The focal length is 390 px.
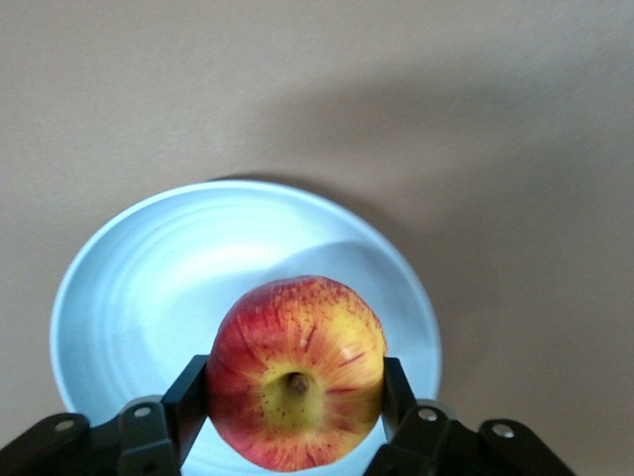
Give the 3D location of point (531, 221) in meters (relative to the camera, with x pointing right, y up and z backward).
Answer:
(0.110, 0.011, -0.198)

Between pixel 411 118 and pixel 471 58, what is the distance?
1.47 inches

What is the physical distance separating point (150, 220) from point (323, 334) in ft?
0.37

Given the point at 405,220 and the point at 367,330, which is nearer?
the point at 367,330

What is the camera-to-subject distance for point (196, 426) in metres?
0.14

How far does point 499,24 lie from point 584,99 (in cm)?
5.5

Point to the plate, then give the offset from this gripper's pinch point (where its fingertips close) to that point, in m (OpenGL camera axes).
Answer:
(149, 288), offset (-0.082, 0.037, -0.042)

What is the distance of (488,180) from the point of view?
0.633ft

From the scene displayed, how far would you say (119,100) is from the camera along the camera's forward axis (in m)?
0.19

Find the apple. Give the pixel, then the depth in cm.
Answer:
[297,369], 12.9 cm

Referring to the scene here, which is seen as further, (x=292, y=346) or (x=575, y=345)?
(x=575, y=345)

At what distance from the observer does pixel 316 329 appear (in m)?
0.13

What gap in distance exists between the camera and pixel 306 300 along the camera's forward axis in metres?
0.13

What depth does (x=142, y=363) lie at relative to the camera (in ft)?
0.72

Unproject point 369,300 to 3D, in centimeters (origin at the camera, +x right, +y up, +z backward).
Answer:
(2.6, -3.1, -20.3)

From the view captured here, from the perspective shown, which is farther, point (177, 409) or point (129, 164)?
point (129, 164)

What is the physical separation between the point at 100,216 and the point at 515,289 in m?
0.23

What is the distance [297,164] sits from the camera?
193mm

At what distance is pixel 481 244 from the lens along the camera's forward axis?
0.20 m
